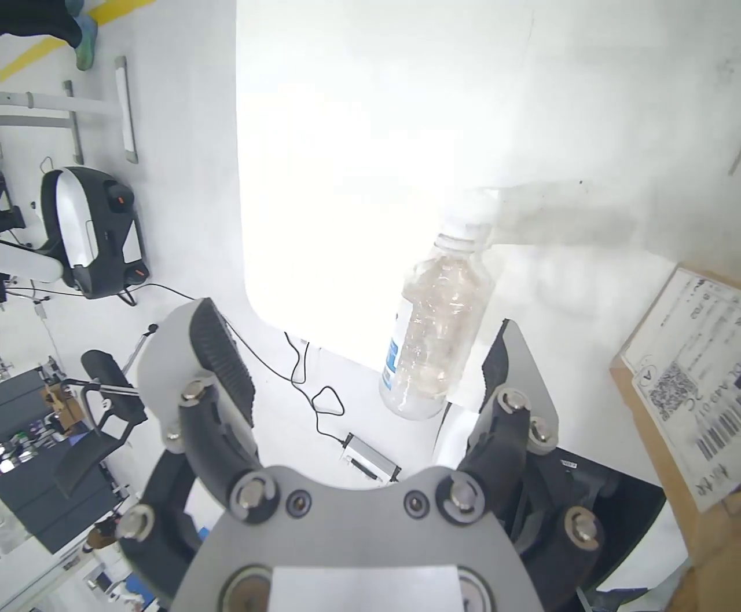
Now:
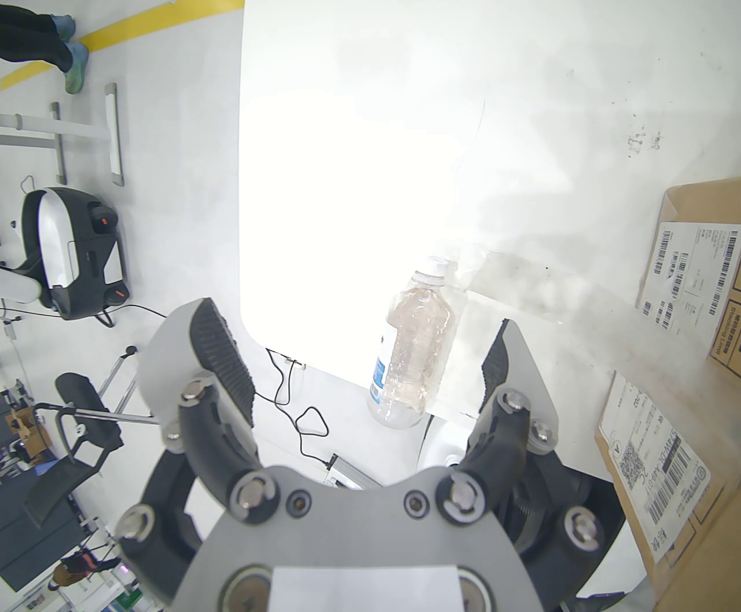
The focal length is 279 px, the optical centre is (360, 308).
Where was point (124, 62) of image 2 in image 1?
[133, 34]
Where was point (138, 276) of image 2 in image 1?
[156, 254]
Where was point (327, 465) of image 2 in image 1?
[343, 443]
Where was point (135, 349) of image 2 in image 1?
[157, 326]
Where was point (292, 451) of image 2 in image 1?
[308, 429]
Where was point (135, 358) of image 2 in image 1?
[154, 339]
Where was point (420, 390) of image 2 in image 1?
[440, 376]
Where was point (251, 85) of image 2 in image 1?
[247, 22]
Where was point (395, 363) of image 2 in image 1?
[410, 344]
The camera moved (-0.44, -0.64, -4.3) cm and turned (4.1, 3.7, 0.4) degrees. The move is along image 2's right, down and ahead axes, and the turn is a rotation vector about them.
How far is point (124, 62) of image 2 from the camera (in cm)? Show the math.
Same point in image 1: (133, 34)
Lens distortion: too large to triangulate
Estimated depth ≈ 115.3 cm
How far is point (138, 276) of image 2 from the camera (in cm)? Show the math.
Same point in image 1: (156, 254)
Lens distortion: too large to triangulate
Estimated depth ≈ 150.2 cm
